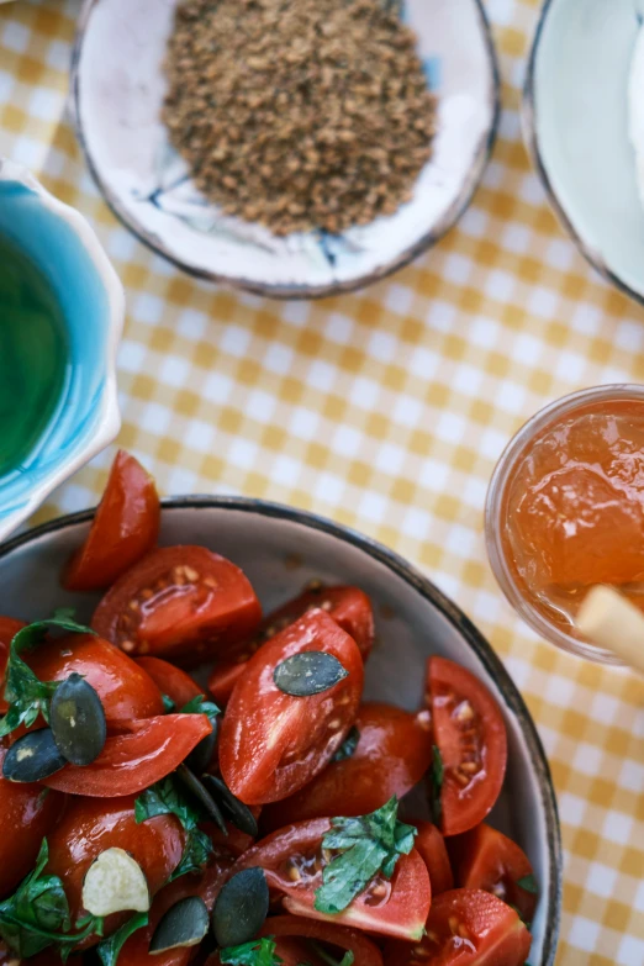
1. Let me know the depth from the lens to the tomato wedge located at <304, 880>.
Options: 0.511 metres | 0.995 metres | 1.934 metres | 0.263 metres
0.263 metres
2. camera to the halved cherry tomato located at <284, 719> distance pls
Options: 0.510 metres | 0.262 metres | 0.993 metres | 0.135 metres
0.262 metres
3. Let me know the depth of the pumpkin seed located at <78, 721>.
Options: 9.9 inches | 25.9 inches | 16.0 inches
9.9 inches
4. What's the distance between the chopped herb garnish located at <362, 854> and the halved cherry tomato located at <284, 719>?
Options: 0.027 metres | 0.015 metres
0.027 metres
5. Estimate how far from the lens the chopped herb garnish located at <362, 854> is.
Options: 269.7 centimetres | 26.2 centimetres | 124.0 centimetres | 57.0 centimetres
26.2 centimetres
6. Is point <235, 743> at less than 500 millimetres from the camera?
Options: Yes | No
Yes
